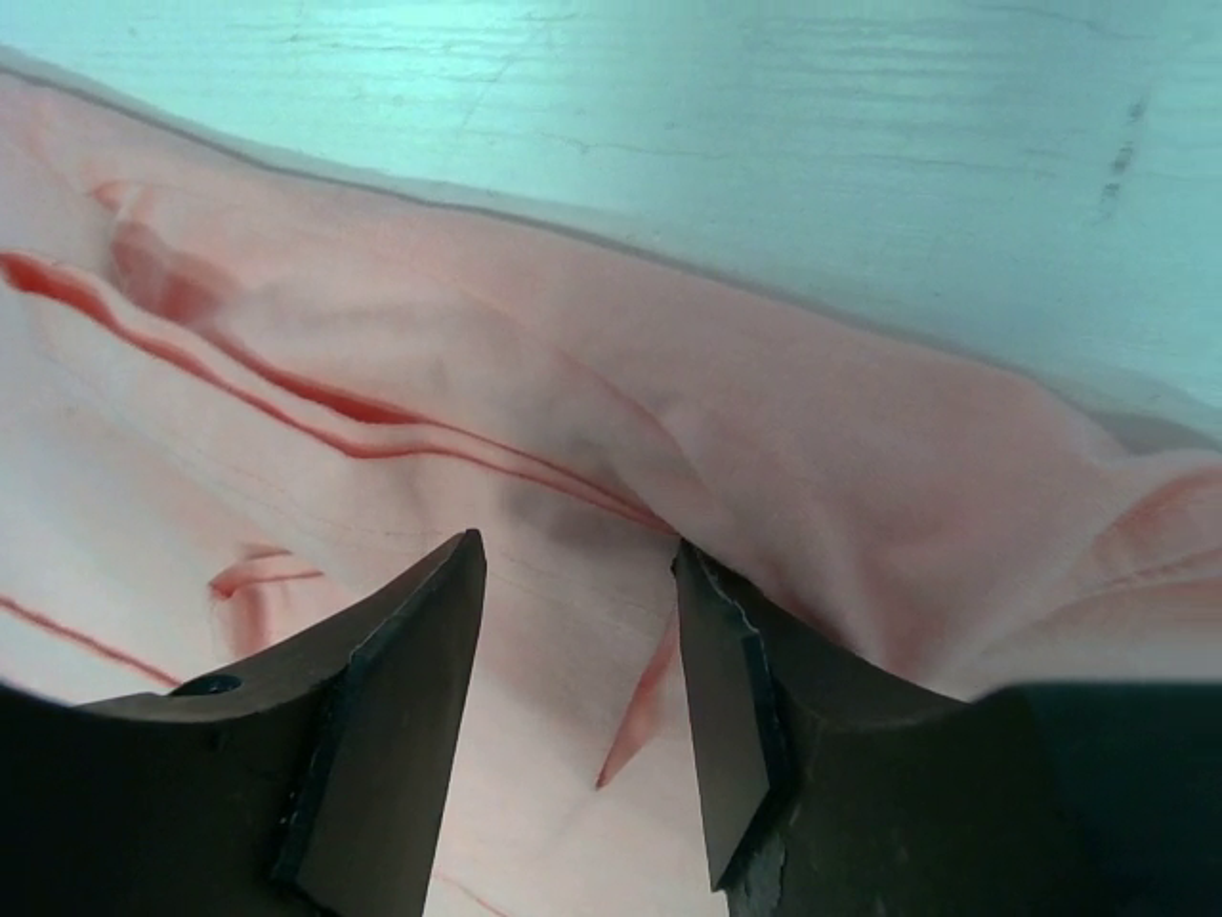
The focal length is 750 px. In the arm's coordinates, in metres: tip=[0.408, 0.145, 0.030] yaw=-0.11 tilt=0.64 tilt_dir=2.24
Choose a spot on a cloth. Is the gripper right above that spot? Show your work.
Cloth: pixel (281, 381)
Where the gripper would land: (608, 526)
Gap right in the image ≈ -0.081 m
Gap up in the image ≈ 0.022 m
Image right, in the arm's axes = (cos(yaw), sin(yaw)) = (cos(-0.11), sin(-0.11)) = (0.994, -0.110)
Image up, in the arm's axes = (-sin(yaw), cos(yaw)) = (0.110, 0.994)
Move = gap right × image right + gap up × image up = -0.081 × (0.994, -0.110) + 0.022 × (0.110, 0.994) = (-0.078, 0.031) m
Goal = tip + move = (0.408, 0.145) + (-0.078, 0.031) = (0.330, 0.176) m
Distance to move = √((-0.078)² + 0.031²) = 0.084 m
Lined up (within 0.02 m)? 0.084 ≥ 0.02, so no
